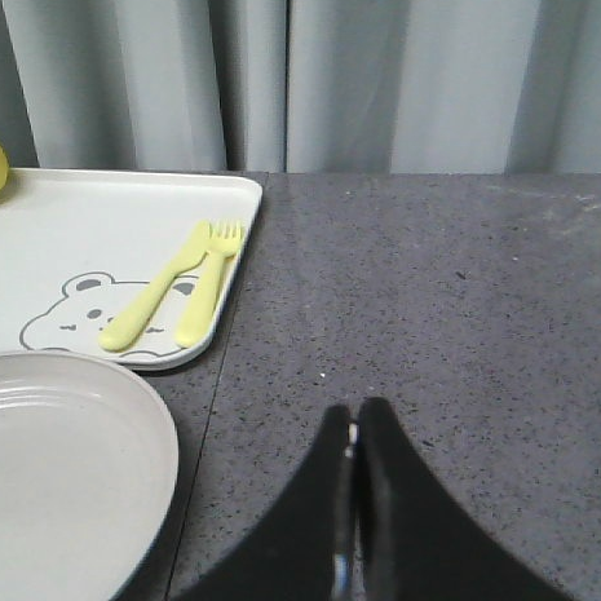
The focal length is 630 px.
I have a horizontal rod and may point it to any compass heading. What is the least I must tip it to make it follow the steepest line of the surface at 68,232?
1 degree
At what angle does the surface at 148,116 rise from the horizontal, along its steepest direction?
90 degrees
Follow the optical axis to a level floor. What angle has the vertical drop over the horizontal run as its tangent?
36 degrees
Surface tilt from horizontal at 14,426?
7 degrees
